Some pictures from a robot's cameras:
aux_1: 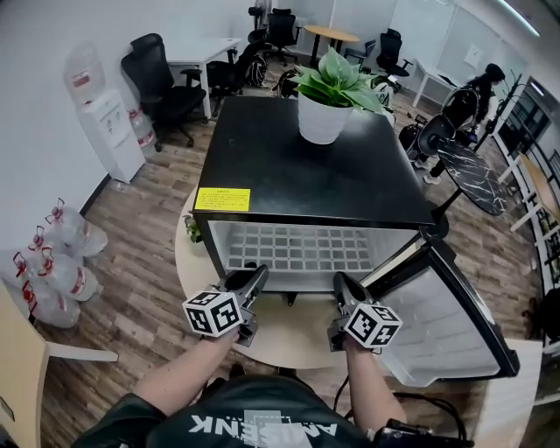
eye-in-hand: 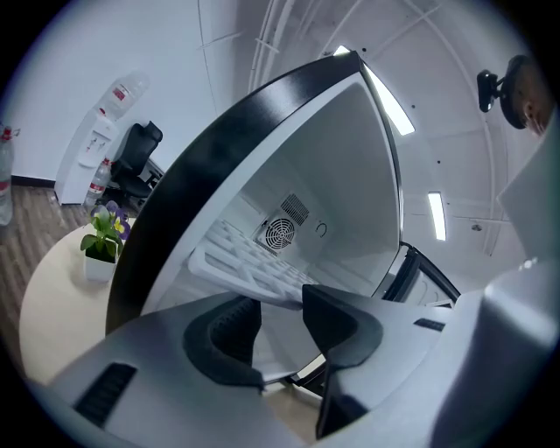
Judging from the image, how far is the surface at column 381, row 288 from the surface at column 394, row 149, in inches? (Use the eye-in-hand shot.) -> 12.0
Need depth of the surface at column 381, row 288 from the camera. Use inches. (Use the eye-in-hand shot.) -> 10.2
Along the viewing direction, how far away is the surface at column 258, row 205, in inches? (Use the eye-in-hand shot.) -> 11.2
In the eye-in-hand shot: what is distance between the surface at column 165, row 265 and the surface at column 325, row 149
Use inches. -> 8.9
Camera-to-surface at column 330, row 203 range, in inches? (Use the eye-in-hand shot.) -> 13.2
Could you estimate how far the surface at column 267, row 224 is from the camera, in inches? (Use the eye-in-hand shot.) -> 12.0
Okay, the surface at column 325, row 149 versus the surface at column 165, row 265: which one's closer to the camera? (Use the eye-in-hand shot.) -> surface at column 165, row 265
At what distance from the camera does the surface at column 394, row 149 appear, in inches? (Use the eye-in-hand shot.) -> 4.9
